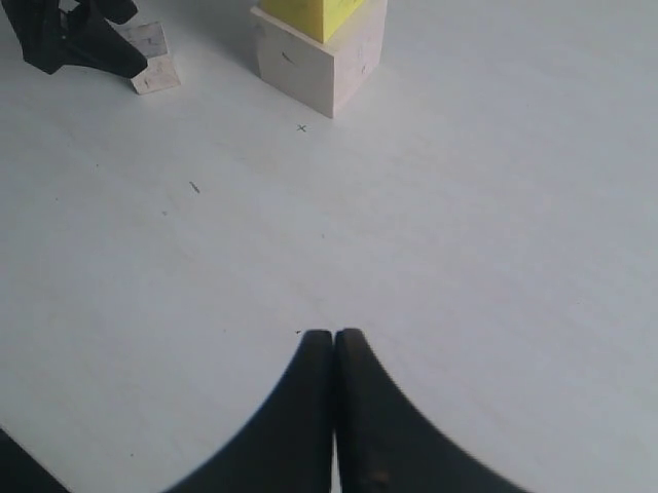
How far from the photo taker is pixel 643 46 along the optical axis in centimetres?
48.6

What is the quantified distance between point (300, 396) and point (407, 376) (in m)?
0.294

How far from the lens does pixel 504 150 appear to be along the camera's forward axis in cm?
43.9

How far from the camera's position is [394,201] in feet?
1.377

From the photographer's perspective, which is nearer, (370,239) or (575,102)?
(370,239)

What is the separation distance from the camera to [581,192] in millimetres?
422

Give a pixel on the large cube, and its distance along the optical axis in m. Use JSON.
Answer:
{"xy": [320, 64], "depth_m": 0.400}

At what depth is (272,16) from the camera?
1.303 feet

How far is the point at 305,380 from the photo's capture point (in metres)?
0.091

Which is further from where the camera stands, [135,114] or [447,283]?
[135,114]

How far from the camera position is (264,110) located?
1.504ft

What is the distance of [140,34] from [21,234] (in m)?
0.195

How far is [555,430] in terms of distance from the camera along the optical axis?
0.347 metres

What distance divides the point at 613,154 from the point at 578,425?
0.228 metres

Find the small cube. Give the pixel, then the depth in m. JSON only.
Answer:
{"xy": [155, 72], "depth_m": 0.448}

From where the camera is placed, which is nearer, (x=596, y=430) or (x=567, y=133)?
(x=596, y=430)

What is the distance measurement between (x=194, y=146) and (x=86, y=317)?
0.165 m

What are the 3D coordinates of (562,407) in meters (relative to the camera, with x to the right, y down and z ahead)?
(0.162, 0.125, 0.353)

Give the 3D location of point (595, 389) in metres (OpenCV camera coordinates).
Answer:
(0.187, 0.114, 0.358)
